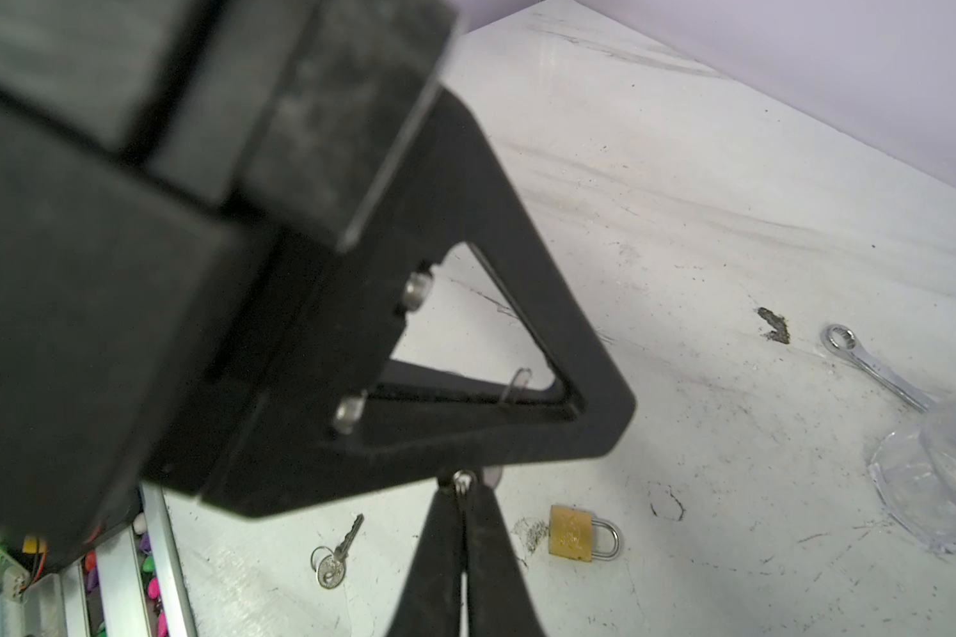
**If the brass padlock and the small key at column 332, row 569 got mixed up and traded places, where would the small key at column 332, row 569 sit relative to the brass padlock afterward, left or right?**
Right.

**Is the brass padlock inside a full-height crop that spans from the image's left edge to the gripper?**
No.

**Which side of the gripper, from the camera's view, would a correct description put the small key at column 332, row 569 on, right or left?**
Left.

